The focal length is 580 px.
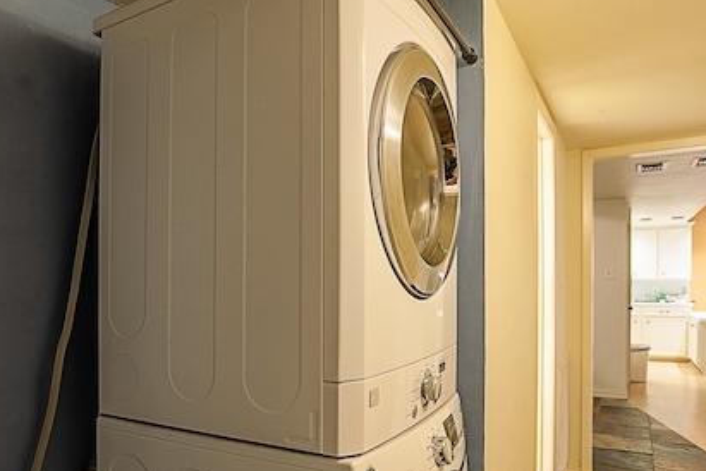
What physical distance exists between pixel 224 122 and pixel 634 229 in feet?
33.9

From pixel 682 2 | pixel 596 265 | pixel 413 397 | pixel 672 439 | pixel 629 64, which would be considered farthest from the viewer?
pixel 596 265

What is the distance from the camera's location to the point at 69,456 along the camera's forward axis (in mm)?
1436

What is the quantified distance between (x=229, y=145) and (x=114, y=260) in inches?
16.5

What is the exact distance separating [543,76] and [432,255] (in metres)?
1.62

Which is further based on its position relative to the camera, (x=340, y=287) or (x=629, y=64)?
(x=629, y=64)

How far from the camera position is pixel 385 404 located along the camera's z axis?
1.08 metres

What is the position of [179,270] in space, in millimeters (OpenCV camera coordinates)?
(-364, 74, 1171)

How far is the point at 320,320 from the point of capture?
39.2 inches

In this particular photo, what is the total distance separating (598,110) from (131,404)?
9.29 ft

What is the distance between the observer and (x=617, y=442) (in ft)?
15.8

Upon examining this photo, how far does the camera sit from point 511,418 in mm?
1996

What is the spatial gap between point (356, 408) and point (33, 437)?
92cm

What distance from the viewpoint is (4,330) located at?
1.30 meters

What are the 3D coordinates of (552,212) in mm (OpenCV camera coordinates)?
(1084, -117, 3384)

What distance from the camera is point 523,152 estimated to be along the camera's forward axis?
228cm

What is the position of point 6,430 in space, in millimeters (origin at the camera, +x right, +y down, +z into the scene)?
(-845, 473, 1282)

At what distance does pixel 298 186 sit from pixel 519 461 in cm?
162

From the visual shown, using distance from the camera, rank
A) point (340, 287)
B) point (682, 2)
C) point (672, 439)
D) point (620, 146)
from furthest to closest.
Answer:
point (672, 439), point (620, 146), point (682, 2), point (340, 287)

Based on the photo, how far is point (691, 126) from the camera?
11.9 ft

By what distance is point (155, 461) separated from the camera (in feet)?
3.85

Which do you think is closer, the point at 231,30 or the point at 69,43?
the point at 231,30
